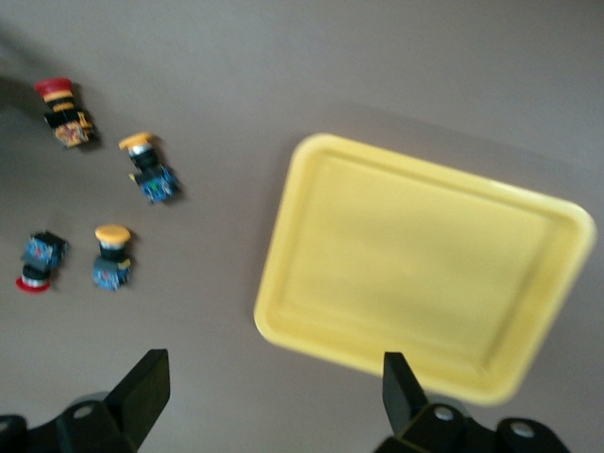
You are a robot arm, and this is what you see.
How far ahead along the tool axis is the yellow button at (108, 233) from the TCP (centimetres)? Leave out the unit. 29.6
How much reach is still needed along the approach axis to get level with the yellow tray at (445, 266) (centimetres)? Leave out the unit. 27.5
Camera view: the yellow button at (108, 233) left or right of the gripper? left
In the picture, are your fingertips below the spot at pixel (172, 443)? no
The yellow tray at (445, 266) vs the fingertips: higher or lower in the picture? higher
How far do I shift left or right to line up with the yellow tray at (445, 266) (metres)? right by 0.185
